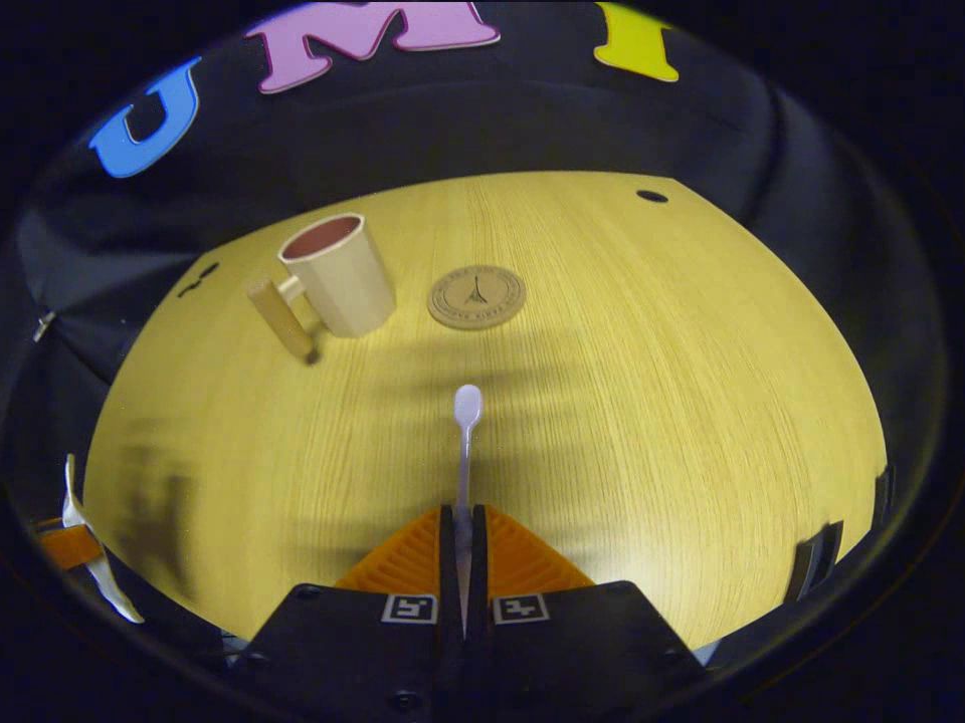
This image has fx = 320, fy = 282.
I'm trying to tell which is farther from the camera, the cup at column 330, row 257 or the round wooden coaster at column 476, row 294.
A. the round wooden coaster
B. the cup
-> A
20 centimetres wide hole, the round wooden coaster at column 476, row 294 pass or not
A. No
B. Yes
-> B
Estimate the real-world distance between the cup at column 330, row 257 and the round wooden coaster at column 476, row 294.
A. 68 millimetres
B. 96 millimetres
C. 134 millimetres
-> C
